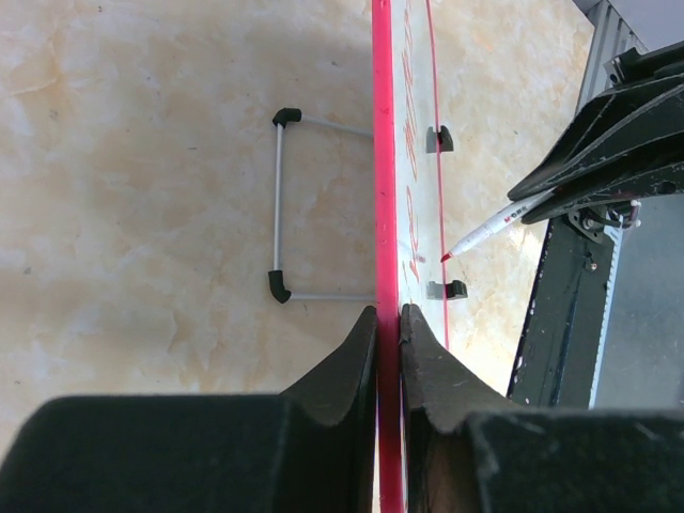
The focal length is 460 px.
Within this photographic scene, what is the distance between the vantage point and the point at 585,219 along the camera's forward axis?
21.36 inches

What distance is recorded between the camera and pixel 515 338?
0.47 m

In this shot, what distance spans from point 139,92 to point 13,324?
0.17m

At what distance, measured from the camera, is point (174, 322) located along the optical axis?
1.064 feet

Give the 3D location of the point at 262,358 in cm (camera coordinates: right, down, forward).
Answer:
(-5.7, 7.5, 34.6)

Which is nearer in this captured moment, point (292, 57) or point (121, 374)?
point (121, 374)

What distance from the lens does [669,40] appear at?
69.2 centimetres

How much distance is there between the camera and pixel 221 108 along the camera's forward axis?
366 millimetres

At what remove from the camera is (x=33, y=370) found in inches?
11.25

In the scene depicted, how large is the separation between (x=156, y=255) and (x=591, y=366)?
18.58 inches

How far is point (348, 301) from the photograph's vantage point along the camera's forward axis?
1.266 feet

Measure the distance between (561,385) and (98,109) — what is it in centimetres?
49.2

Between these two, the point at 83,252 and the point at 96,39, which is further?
the point at 96,39

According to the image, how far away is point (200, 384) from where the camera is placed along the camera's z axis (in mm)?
324

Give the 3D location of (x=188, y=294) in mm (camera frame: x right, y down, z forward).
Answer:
(-104, 26, 331)

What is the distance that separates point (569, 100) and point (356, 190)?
377 mm

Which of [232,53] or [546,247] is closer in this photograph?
[232,53]
